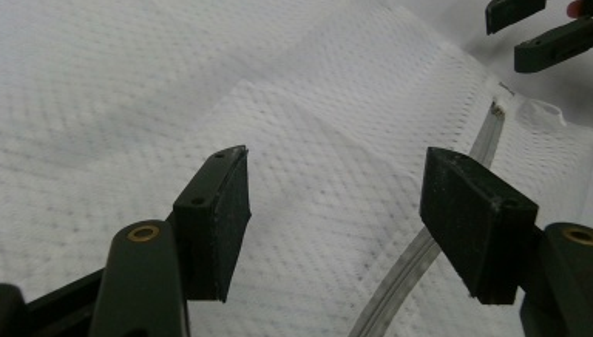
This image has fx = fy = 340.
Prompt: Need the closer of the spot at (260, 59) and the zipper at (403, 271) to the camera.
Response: The zipper at (403, 271) is nearer the lens.

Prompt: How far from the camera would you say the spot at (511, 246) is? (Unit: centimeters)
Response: Close to 7.2 cm.

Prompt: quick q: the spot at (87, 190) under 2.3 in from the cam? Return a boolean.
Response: False

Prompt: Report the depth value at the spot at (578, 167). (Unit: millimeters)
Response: Its depth is about 223 mm.

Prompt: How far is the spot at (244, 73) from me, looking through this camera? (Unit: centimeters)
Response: Looks like 18.5 cm.

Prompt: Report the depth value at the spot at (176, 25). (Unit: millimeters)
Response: Somewhere near 184 mm.

